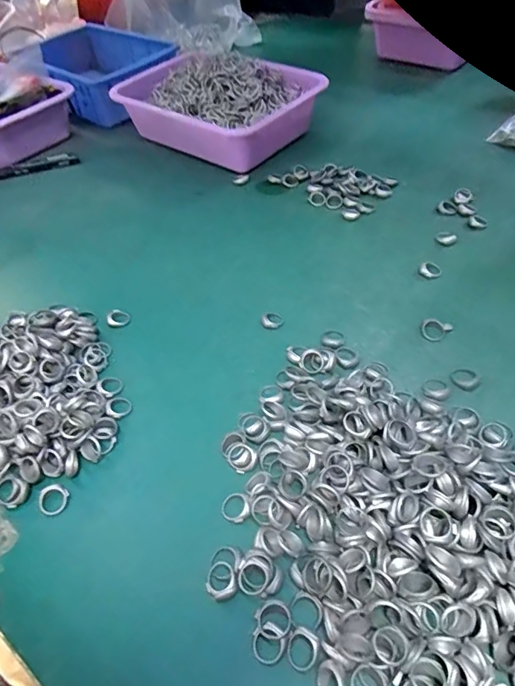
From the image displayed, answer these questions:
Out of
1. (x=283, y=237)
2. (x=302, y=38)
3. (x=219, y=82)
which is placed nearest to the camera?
(x=283, y=237)

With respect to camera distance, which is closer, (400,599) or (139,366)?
(400,599)

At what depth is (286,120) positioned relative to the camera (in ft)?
2.31

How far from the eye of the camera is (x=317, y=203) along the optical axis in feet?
2.15

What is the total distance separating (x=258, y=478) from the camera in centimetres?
37.5

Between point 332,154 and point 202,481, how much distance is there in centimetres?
54.9

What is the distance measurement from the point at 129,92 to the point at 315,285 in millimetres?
521

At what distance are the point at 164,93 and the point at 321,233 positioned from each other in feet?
1.31

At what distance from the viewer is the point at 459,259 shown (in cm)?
54.7

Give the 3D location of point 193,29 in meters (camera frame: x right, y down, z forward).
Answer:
(-0.147, -0.717, 1.098)

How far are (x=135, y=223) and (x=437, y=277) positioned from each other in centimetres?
38.5

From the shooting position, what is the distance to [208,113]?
715mm

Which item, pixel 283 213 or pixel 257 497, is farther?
pixel 283 213

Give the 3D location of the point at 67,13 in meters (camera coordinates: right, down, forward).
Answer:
(-0.436, -0.756, 1.102)

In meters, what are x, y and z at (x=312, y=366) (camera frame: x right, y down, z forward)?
(0.053, 0.023, 0.462)

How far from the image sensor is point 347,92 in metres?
0.91

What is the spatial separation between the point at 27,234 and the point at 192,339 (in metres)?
0.33

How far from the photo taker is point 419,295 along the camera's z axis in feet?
1.69

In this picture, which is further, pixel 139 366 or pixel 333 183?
pixel 333 183

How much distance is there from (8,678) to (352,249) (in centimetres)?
51.1

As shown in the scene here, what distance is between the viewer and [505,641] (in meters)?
0.29

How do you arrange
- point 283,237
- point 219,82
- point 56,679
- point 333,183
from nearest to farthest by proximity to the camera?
point 56,679, point 283,237, point 333,183, point 219,82

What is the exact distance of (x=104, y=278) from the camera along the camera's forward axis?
1.940ft
